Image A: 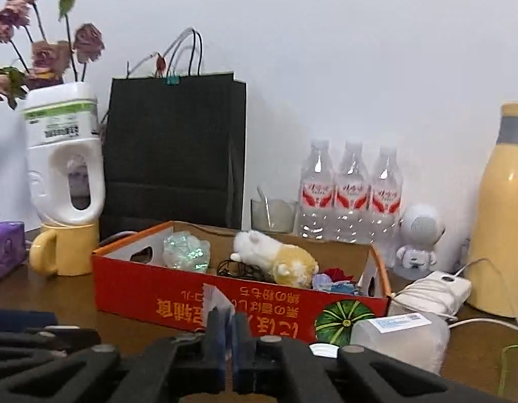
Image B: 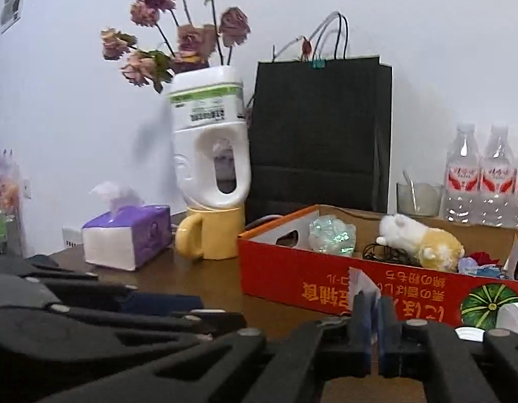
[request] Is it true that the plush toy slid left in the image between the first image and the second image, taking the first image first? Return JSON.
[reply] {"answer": "no"}
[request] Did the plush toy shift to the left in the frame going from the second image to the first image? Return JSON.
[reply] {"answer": "yes"}
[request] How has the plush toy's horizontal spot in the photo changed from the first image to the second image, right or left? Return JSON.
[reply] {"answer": "right"}
